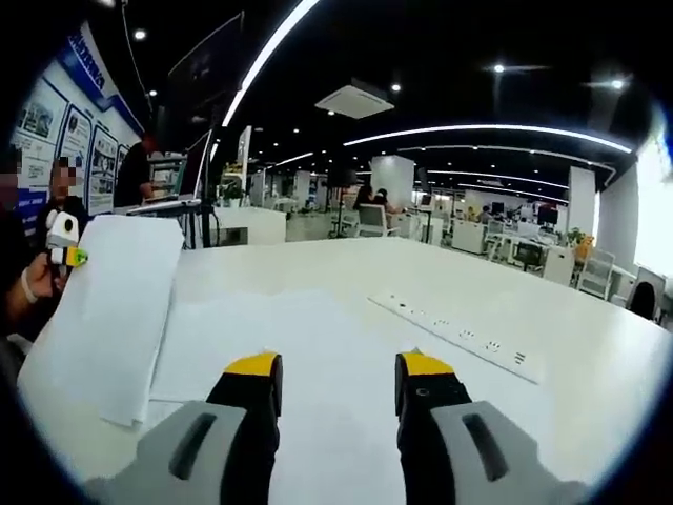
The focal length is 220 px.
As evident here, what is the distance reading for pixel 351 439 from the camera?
4.54 inches

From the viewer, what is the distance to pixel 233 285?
358 millimetres

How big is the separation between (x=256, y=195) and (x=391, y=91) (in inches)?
109.74

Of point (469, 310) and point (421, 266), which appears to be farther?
point (421, 266)

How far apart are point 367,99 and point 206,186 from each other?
291.7 cm

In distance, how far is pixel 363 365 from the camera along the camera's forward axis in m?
0.199

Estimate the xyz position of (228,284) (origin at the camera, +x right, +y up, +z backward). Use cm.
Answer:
(-19.5, -5.2, -36.0)

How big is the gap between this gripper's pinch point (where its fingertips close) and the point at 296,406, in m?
0.078

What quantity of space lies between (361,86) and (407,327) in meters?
3.220

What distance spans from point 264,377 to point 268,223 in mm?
2081

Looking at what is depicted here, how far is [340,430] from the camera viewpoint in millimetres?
122

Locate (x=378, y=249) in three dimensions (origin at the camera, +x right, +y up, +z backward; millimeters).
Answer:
(133, 19, -725)

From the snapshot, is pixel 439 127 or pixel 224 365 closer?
pixel 224 365

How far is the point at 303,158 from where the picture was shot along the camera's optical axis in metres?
4.641

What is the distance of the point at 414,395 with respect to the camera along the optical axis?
0.222 feet

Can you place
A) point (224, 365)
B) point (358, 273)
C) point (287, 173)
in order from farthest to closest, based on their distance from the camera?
point (287, 173), point (358, 273), point (224, 365)

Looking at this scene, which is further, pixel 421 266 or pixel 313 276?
pixel 421 266

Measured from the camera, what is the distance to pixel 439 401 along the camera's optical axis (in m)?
0.061

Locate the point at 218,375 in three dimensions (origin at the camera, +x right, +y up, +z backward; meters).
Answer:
(-0.109, -0.109, -0.158)

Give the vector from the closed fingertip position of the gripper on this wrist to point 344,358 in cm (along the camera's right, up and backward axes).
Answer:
(-0.5, -4.9, -8.1)

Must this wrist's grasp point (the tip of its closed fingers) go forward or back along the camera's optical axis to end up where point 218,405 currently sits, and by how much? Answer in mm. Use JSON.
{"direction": "back", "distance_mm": 73}

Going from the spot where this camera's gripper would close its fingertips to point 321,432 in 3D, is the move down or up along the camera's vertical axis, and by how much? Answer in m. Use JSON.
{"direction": "down", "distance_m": 0.071}

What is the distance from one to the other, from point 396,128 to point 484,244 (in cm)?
318.5

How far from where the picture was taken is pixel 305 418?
5.18 inches

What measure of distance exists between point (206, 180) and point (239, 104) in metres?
3.517

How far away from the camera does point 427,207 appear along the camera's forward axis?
3.105 meters

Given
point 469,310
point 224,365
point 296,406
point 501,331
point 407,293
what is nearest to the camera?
point 296,406
